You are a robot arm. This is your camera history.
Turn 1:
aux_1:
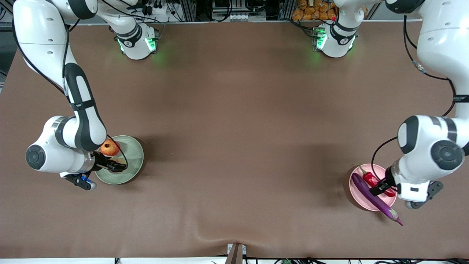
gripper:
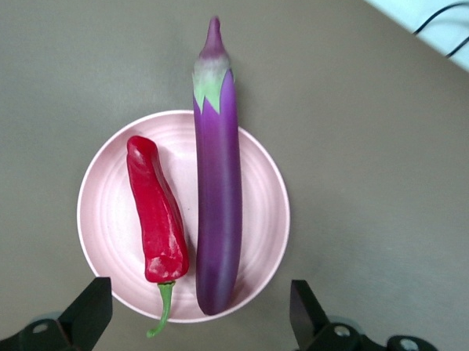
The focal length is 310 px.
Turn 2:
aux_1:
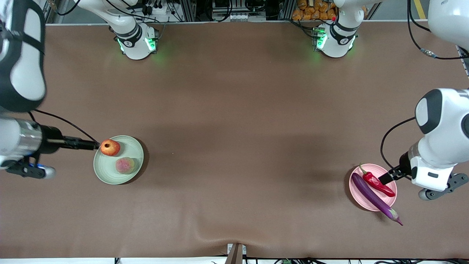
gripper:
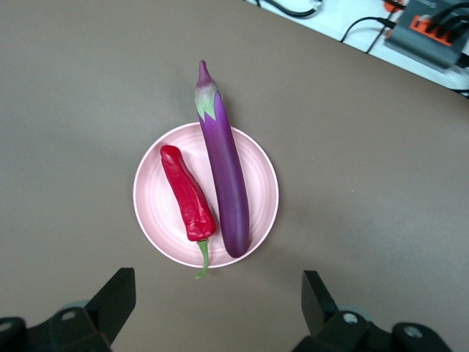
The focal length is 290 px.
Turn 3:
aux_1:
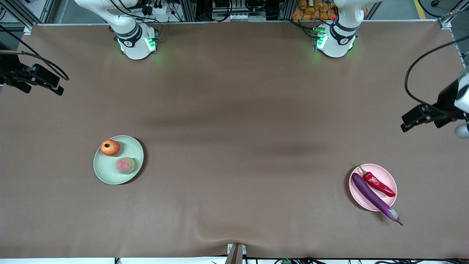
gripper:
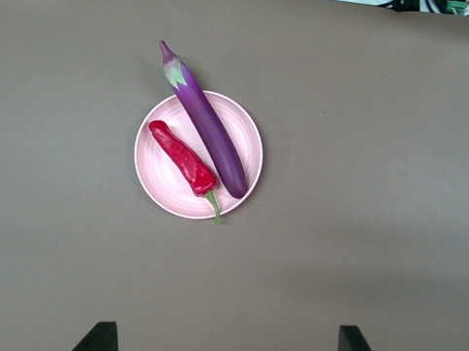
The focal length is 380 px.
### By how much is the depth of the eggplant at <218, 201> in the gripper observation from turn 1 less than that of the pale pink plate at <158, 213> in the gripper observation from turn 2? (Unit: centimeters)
15.6

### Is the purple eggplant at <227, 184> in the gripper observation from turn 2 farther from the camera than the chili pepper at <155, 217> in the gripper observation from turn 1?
yes

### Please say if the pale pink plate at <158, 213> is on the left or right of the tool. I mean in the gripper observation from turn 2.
left

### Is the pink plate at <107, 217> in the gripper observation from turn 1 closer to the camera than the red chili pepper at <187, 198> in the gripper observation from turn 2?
yes

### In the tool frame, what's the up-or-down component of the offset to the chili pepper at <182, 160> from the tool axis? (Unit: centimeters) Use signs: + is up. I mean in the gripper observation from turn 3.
9.5

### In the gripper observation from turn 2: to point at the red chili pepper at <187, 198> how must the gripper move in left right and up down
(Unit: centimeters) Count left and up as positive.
(5.5, 1.8)

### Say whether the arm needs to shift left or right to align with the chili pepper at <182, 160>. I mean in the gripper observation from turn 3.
left

